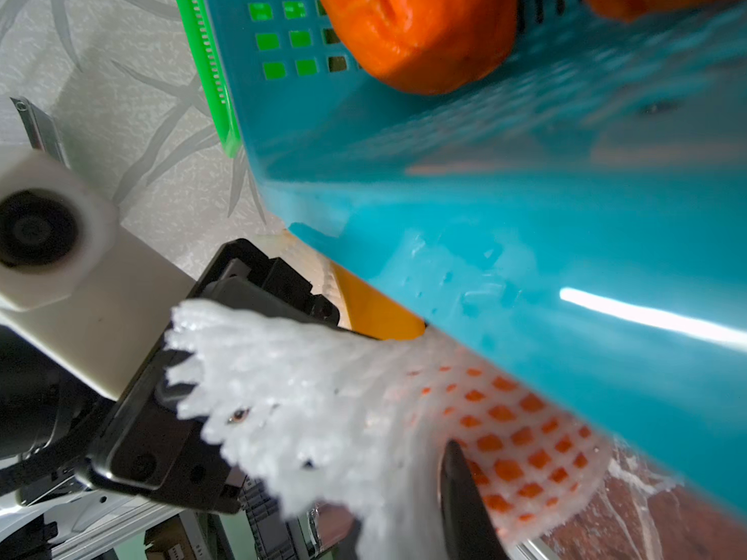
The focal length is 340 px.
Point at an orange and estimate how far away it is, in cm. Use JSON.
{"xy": [420, 8], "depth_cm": 10.2}
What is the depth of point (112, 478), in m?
0.11
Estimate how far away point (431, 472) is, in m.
0.07
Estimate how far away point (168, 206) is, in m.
0.66
